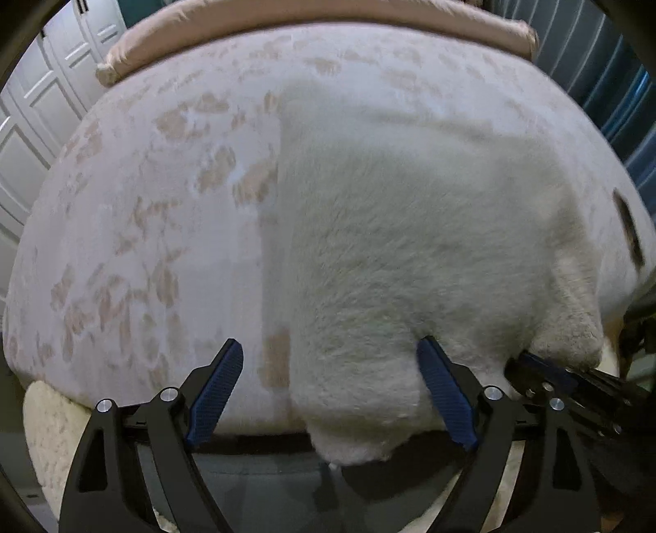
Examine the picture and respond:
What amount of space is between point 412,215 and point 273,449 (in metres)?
0.208

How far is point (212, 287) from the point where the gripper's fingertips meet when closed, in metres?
0.103

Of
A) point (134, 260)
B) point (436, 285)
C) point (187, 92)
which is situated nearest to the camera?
point (436, 285)

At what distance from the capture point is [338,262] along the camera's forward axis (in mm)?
118

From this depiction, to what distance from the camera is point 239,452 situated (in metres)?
0.173

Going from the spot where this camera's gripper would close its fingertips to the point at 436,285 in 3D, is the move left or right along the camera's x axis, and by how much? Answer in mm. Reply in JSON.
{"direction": "right", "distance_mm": 52}

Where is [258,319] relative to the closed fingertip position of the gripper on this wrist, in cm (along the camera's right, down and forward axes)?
(-5.0, -0.3, 4.0)

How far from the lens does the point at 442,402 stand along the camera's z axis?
8.0 centimetres

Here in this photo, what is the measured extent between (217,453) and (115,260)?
0.211m

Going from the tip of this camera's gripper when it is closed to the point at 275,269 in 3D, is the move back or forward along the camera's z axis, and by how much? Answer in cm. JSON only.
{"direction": "forward", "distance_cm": 5.2}

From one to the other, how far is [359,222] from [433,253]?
40mm

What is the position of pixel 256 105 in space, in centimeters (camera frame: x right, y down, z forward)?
(-9.7, -22.0, 26.3)

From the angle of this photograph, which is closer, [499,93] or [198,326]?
[198,326]

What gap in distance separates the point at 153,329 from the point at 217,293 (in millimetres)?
67

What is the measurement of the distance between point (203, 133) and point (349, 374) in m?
0.309

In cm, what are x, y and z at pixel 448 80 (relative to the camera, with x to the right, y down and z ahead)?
(20.9, -34.4, 30.8)

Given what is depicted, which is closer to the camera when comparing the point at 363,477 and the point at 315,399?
the point at 315,399

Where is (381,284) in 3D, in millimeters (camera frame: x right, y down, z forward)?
(24, 5, 113)

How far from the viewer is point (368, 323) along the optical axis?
109 mm

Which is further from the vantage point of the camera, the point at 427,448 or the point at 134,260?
the point at 134,260

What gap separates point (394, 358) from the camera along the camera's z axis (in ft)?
0.347

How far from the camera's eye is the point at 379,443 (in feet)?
0.325

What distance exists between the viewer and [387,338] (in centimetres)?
10.8

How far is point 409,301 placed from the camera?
0.113m

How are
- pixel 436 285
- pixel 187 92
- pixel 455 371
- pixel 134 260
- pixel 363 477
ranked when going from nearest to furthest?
pixel 455 371 < pixel 436 285 < pixel 363 477 < pixel 134 260 < pixel 187 92

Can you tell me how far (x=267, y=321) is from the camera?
0.558 feet
